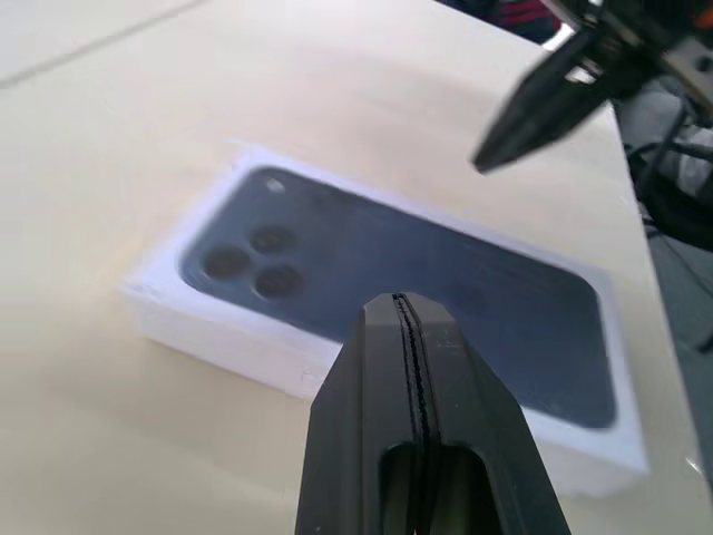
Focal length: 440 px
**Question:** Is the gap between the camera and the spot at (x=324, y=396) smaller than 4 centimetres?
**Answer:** no

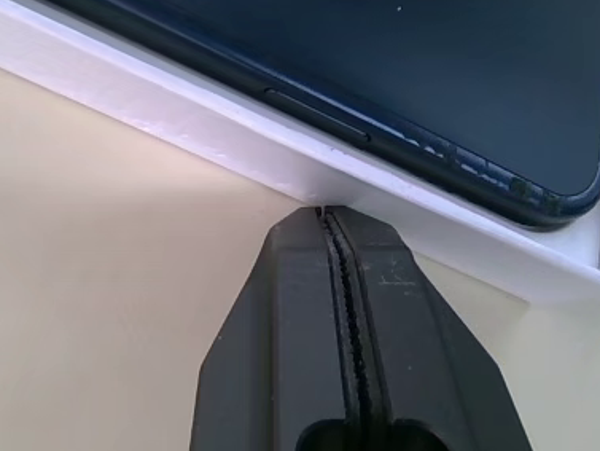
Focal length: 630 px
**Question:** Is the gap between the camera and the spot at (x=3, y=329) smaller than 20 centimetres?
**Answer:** yes

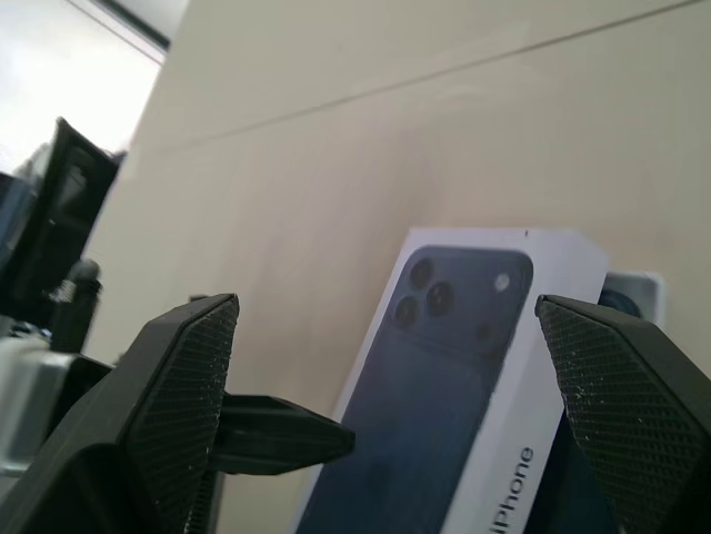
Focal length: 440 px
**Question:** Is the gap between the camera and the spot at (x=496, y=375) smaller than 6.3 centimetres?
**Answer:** no

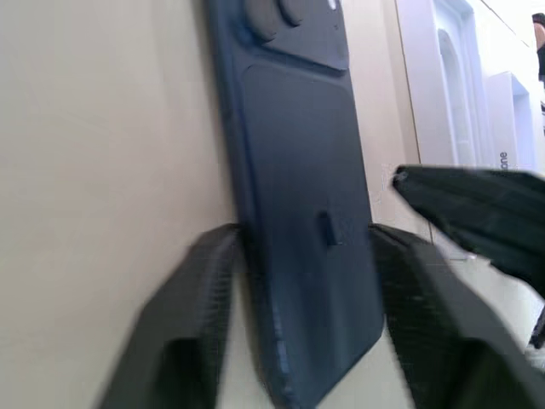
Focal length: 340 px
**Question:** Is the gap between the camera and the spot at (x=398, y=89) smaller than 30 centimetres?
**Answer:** yes

